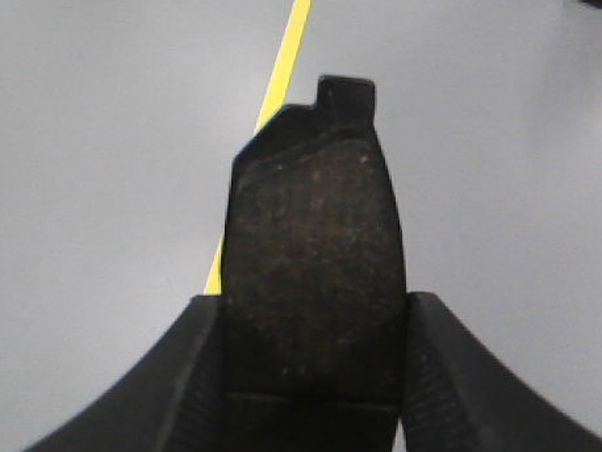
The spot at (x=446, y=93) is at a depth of 1.77 m.
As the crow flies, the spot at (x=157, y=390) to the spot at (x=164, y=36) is 2.09 m.
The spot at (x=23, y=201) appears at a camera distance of 1.60 m.
